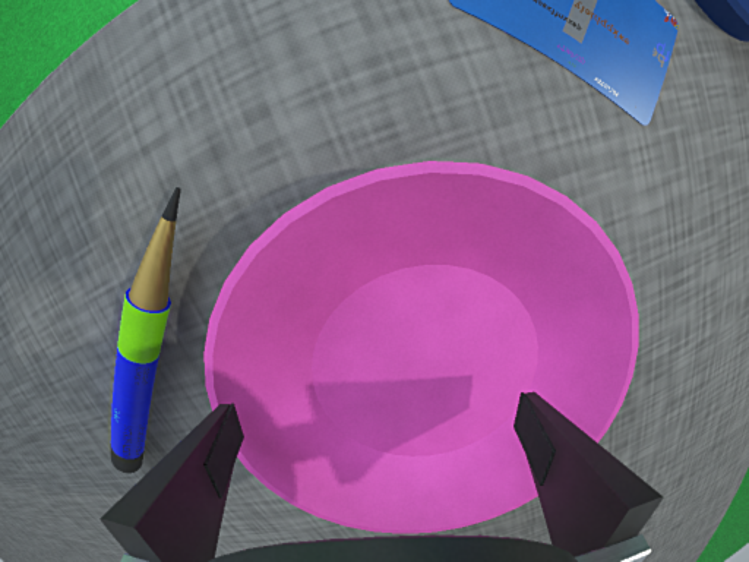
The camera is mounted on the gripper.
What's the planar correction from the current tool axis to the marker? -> The horizontal and vertical correction to target the marker is 8.6 centimetres to the left and 2.3 centimetres up.
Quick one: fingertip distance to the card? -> The card sits 15.2 centimetres from the gripper's fingertips.
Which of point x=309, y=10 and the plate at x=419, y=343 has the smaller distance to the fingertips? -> Between point x=309, y=10 and the plate, my fingertips are closest to the plate.
